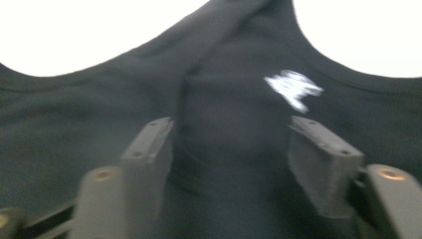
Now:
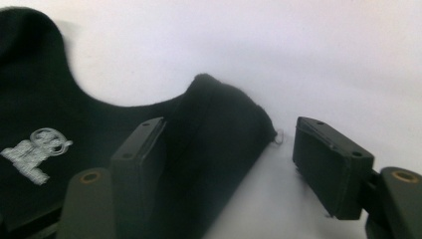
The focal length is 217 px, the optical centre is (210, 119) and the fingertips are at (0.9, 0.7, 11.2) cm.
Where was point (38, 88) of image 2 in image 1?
[278, 38]
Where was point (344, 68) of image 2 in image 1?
out of view
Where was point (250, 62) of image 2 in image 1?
out of view
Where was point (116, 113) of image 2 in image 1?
[350, 73]
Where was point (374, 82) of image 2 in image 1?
out of view
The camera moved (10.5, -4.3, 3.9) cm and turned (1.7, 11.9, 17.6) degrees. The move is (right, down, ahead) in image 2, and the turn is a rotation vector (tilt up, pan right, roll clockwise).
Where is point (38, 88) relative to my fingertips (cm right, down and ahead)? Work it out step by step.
In image 1: (278, 38)
Lens distortion: small
With the camera's turn undone = (278, 38) rotated by (-1.7, -11.9, -17.6) degrees = (206, 38)
Parallax in x = 206 − 38 = 168 px
Pixels from centre = 206 − 210 = -4 px
Depth = (focal length × move right − pixels from centre × move ahead) / parallax = (217 × 10.5 − (-4) × 3.9) / 168 = (2278.5 − (-15.6)) / 168 = 2294.1 / 168 = 13.7 cm
Right of the camera = (x − centre x) × depth / focal length = (38 − 210) × 13.7 / 217 = -10.9 cm
Down from the camera = (y − centre y) × depth / focal length = (88 − 119) × 13.7 / 217 = -2.0 cm
Offset = (right, down, depth) − fingertips = (-10.9, -2.0, 13.7) − (0.9, 0.7, 11.2) = (-11.8, -2.7, 2.5) cm
Is that point where the fingertips would close? no
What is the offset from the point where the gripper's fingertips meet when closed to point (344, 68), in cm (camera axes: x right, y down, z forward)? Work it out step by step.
In image 1: out of view, so can't triangulate
Estimated depth ≈ 13.1 cm
Right of the camera = (x − centre x) × depth / focal length = (344 − 210) × 13.1 / 217 = 8.1 cm
Down from the camera = (y − centre y) × depth / focal length = (68 − 119) × 13.1 / 217 = -3.1 cm
Offset = (right, down, depth) − fingertips = (8.1, -3.1, 13.1) − (0.9, 0.7, 11.2) = (7.2, -3.8, 1.9) cm
Is that point where the fingertips would close? no
